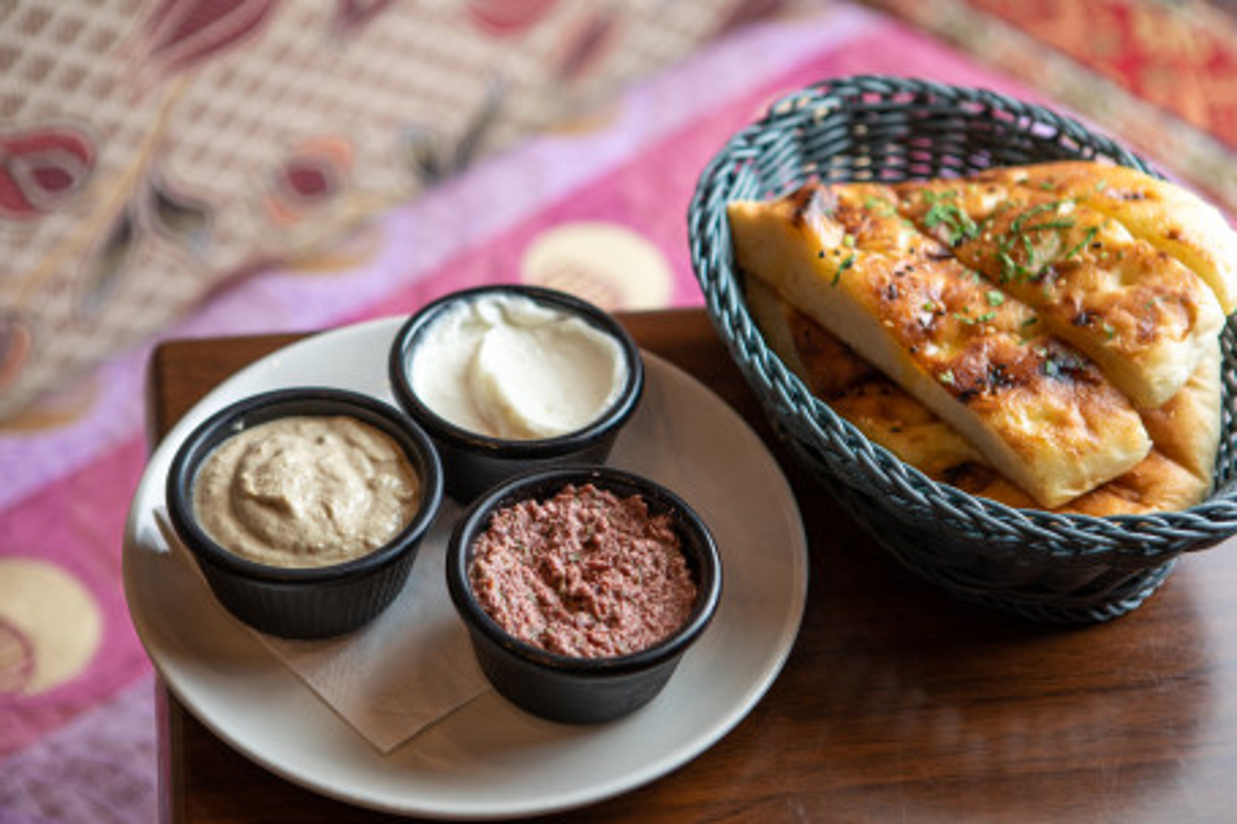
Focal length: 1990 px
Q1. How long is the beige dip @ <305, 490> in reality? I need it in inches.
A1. 2.4

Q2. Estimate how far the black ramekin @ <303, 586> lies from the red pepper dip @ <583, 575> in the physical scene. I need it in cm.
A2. 7.3

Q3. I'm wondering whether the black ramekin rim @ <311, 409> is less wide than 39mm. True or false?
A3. False

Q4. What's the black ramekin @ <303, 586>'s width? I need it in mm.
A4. 69

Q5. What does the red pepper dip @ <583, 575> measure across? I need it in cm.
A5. 5.9

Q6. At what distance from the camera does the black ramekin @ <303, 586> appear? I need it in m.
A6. 0.518

